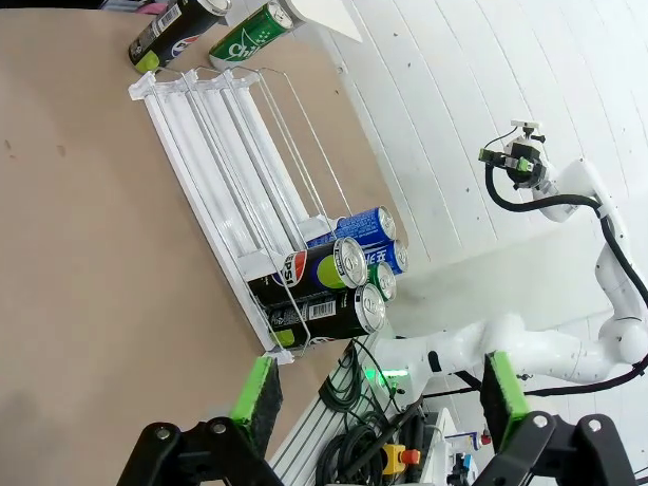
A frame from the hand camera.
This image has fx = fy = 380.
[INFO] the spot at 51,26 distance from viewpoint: 29.3 cm
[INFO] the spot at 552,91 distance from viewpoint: 153.3 cm
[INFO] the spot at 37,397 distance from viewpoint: 22.2 cm
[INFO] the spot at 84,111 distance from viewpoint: 32.5 cm
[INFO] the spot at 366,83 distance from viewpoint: 189.7 cm
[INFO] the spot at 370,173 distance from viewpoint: 94.0 cm
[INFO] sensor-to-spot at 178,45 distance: 37.5 cm
